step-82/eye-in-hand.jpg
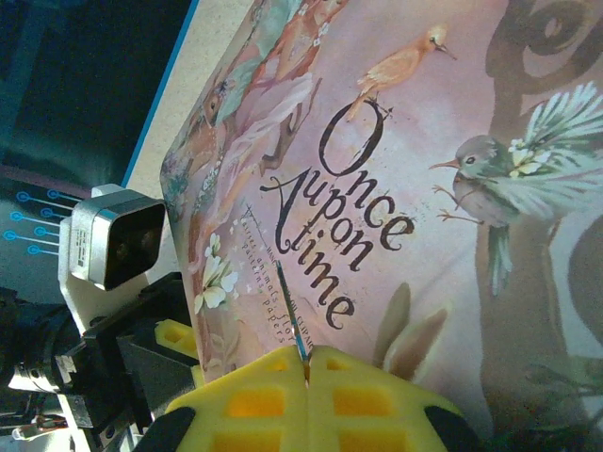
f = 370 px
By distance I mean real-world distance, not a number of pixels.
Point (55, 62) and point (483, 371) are 72.2 cm apart.
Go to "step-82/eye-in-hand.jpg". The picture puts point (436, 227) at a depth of 8.8 cm.
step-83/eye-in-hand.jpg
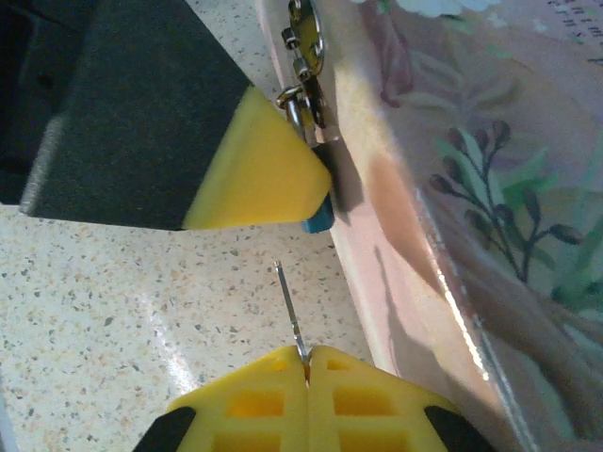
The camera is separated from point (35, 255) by 20.6 cm.
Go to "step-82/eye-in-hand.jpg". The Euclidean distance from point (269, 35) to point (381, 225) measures 12.4 cm.
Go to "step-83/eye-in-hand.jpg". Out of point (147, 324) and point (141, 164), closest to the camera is point (141, 164).
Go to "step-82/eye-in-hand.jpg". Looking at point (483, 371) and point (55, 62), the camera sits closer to point (483, 371).
